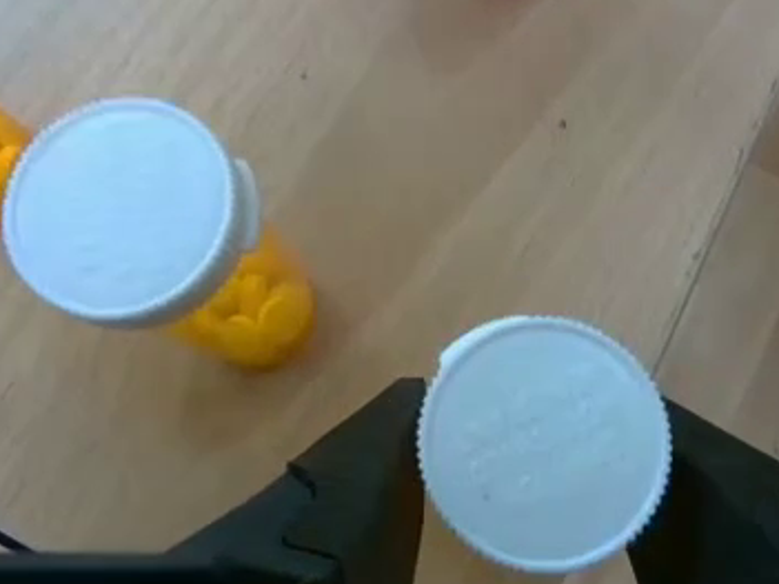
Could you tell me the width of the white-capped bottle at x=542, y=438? 25 mm
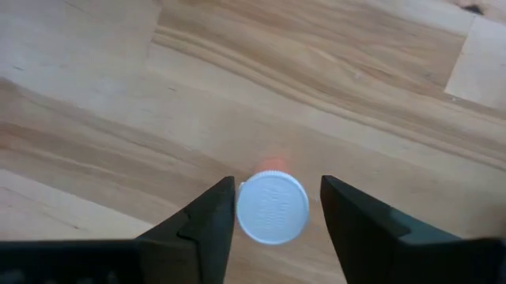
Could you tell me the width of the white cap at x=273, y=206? 26 mm
